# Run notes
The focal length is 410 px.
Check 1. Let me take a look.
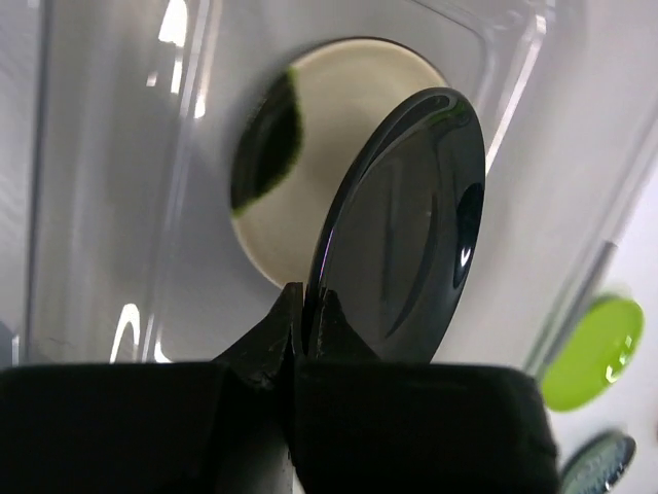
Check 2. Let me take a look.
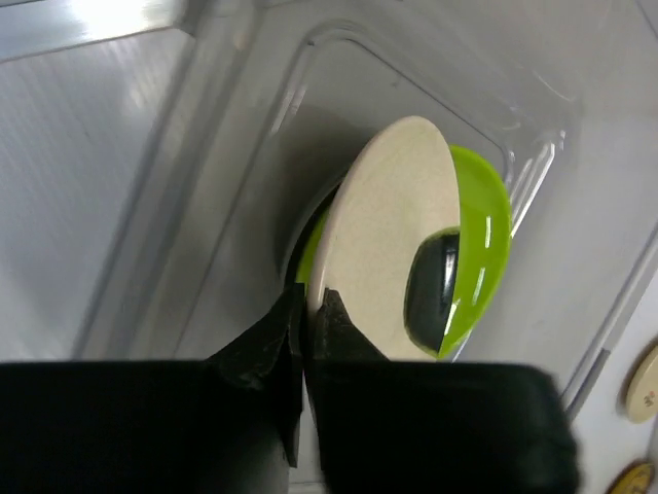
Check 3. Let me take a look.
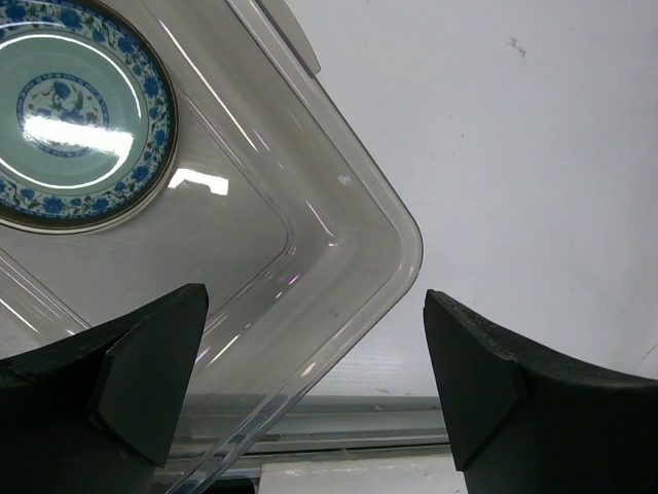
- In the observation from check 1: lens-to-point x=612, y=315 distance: 44.5cm.
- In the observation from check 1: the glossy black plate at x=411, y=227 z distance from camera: 18.4cm.
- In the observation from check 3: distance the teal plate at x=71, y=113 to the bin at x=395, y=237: 23.8cm.
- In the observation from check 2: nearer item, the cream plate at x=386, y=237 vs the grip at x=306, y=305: The grip.
